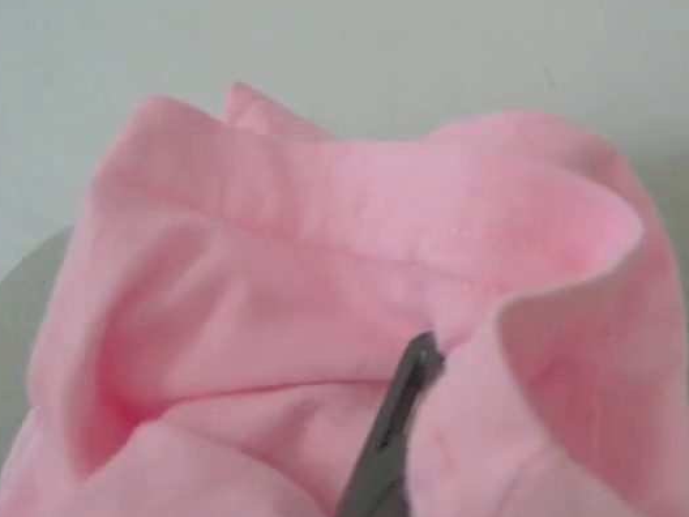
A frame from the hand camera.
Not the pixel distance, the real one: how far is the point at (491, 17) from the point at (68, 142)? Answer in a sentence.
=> From the point at (491, 17) to the point at (68, 142) it is 0.502 metres.
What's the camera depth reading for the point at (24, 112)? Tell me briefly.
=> The depth of the point at (24, 112) is 0.741 metres.
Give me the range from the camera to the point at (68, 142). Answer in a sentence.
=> The estimated depth of the point at (68, 142) from the camera is 0.760 metres.
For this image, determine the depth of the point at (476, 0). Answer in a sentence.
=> From the viewpoint of this photo, the point at (476, 0) is 0.442 metres away.
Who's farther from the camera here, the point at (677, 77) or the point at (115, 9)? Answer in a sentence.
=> Of the two, the point at (677, 77) and the point at (115, 9), the farther is the point at (115, 9).
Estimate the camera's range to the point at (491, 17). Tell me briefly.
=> The point at (491, 17) is at a depth of 0.447 metres.
